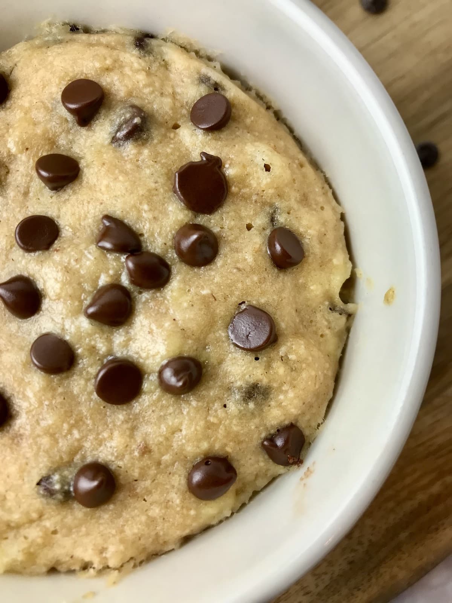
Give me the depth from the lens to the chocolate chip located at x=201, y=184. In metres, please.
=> 0.146 metres
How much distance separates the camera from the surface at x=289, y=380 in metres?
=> 0.148 metres
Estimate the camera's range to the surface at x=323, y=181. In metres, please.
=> 0.161 metres
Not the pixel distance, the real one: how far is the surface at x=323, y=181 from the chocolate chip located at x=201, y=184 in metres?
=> 0.028 metres
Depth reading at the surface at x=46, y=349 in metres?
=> 0.143 metres
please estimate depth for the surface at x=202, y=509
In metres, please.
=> 0.148 metres
